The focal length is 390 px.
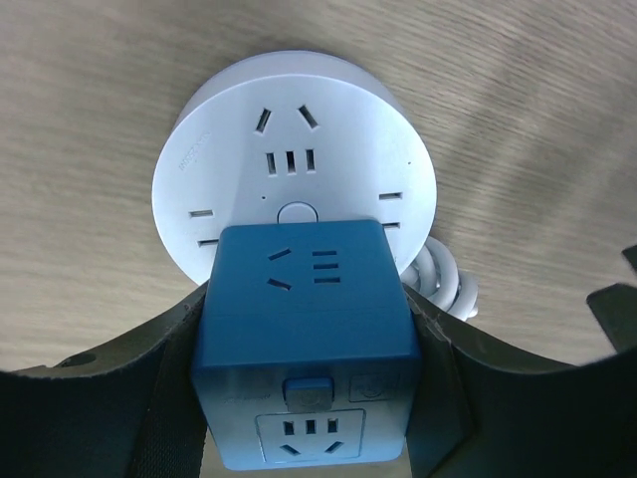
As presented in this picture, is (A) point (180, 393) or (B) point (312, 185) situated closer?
(A) point (180, 393)

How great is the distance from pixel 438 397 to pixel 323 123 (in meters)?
0.08

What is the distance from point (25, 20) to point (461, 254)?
8.24 inches

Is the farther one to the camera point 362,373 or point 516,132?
point 516,132

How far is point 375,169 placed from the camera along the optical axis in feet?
0.43

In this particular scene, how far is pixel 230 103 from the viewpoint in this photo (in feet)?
0.38

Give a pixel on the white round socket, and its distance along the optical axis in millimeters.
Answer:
(289, 169), 129 millimeters

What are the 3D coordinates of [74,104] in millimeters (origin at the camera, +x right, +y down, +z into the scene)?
(-86, -48, 136)

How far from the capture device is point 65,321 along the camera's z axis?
184mm

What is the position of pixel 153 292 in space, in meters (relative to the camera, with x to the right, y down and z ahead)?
(-0.079, 0.024, 0.186)

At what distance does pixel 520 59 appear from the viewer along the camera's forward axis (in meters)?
0.16

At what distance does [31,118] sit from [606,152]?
257 mm

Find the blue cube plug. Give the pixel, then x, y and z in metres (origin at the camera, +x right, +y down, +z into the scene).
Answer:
[304,309], at (-0.004, 0.019, 0.108)

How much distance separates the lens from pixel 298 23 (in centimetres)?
13.7

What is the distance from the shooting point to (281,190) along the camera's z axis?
13.3cm

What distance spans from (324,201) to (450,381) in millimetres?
74

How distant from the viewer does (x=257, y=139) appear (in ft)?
0.40

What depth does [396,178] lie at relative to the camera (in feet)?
0.44

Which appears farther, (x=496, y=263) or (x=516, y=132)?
(x=496, y=263)
